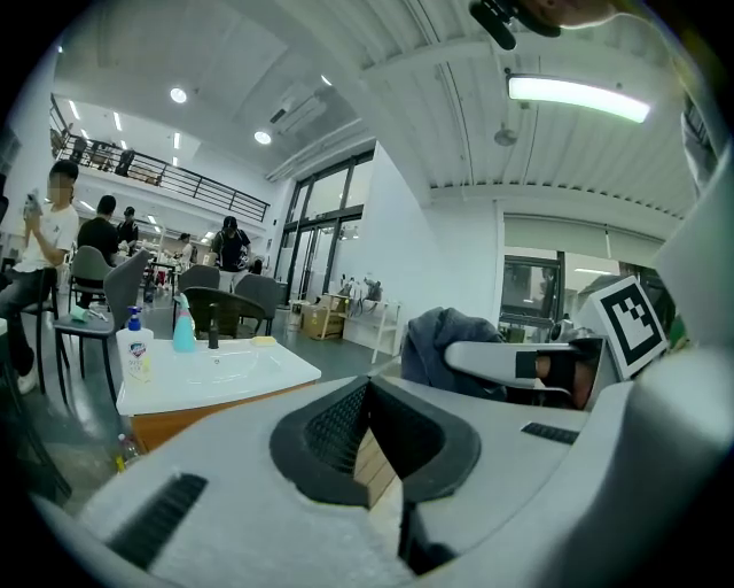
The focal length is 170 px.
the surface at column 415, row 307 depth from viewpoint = 8.2 ft
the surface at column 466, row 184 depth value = 7.1 ft
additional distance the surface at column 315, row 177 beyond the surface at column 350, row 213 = 4.0 ft
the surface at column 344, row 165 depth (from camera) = 14.3 ft
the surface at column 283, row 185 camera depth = 17.9 ft
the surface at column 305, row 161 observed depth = 15.4 ft
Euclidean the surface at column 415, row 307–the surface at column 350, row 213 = 8.7 ft
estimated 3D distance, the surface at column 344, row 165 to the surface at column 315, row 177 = 4.0 ft
